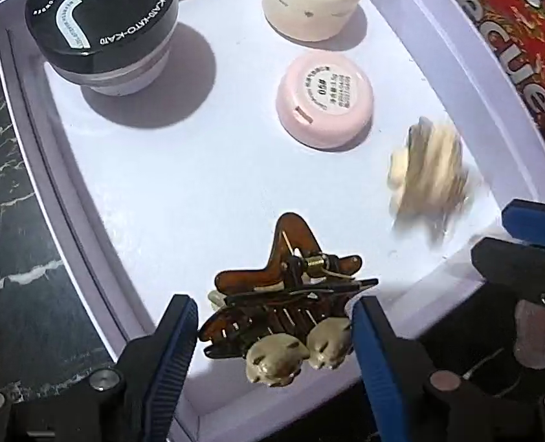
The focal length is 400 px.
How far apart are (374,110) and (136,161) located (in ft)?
0.44

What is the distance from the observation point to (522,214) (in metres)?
0.14

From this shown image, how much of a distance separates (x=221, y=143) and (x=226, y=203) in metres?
0.03

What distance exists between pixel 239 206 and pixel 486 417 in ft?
0.50

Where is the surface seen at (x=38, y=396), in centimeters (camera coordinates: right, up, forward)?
(-12.1, -9.3, 16.7)

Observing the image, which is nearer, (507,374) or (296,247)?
(296,247)

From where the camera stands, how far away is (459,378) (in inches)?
3.03

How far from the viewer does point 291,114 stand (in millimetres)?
188

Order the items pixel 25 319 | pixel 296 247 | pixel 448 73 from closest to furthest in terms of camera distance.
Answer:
pixel 296 247
pixel 25 319
pixel 448 73

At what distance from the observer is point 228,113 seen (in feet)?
0.66

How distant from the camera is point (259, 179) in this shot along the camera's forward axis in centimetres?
19.9

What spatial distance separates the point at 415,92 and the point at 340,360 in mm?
175

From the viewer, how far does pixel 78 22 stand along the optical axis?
0.420 feet

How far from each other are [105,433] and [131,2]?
146mm

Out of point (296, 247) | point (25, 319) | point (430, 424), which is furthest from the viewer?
point (25, 319)

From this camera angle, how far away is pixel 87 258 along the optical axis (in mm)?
150

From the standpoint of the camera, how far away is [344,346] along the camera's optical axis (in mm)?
117

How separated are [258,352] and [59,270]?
0.398 feet

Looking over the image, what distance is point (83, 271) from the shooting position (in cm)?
13.9

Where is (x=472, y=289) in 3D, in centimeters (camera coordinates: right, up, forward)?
(8.3, -2.9, 15.0)

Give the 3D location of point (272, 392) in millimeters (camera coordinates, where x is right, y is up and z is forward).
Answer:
(0, -77, 167)

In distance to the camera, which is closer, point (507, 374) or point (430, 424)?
point (430, 424)
